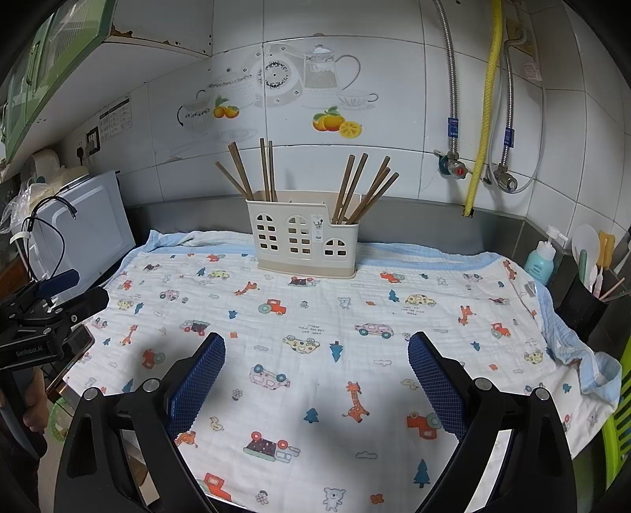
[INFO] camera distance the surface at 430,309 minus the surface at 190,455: 0.185 metres
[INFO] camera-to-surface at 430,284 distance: 0.419 metres
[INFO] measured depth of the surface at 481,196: 0.451 metres
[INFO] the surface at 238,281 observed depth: 0.443 metres
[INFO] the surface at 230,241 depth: 0.549 metres
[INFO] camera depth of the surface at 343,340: 0.325 metres
